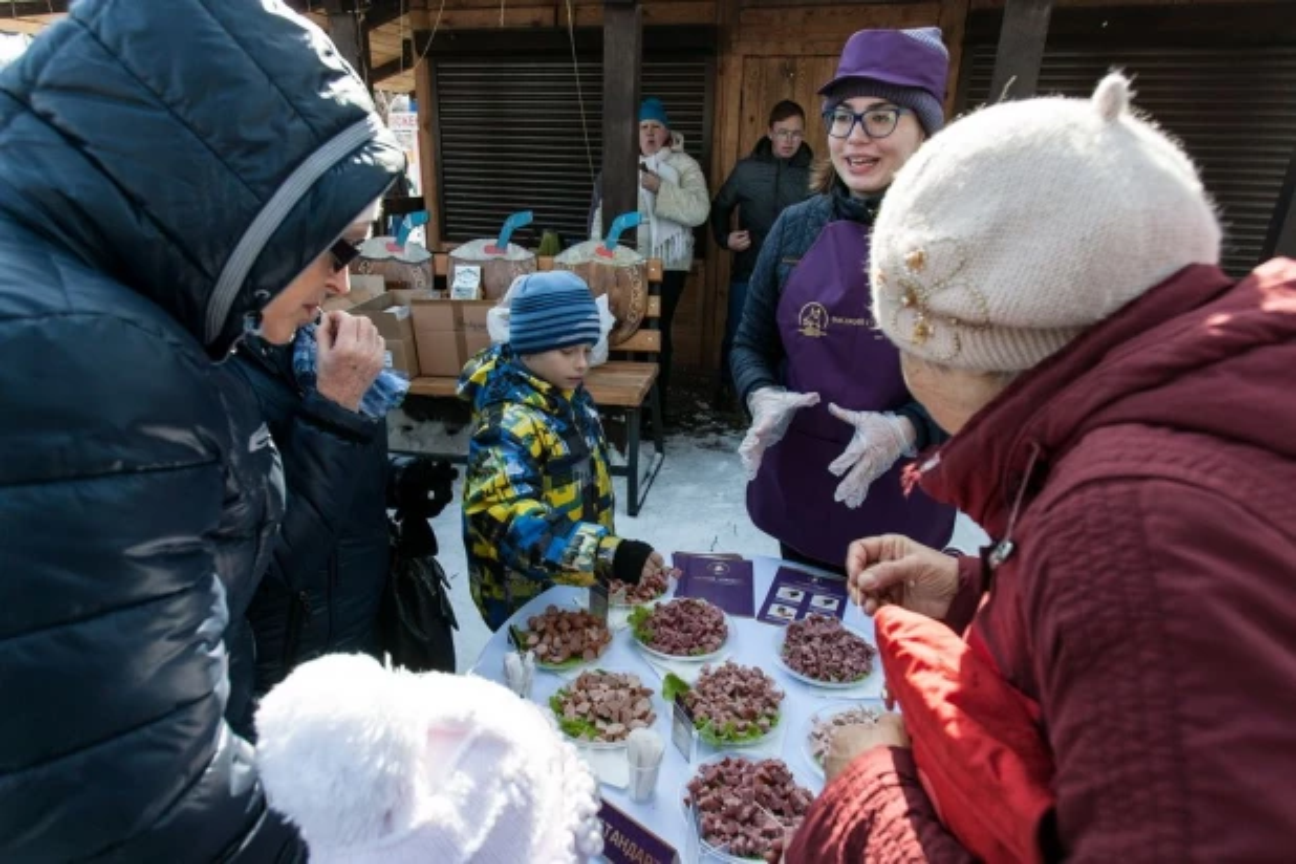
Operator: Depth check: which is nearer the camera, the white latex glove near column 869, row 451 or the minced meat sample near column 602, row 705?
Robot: The minced meat sample
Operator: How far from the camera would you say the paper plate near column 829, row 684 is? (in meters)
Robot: 1.254 m
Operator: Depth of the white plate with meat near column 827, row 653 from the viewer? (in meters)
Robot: 1.307 m
